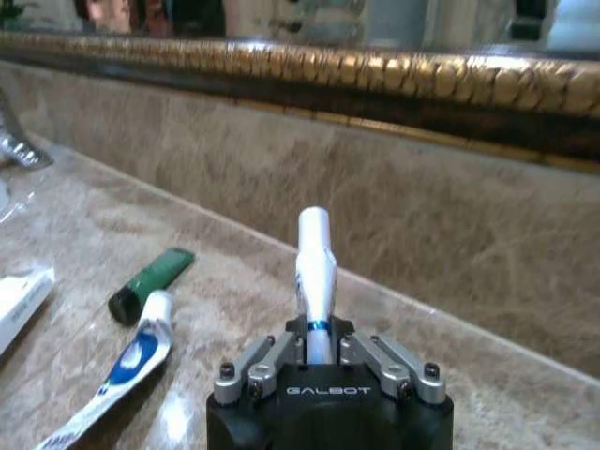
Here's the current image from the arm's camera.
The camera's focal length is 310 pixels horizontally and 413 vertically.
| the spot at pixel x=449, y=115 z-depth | 238mm |
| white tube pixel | x=315, y=272 |
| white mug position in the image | white mug not visible |
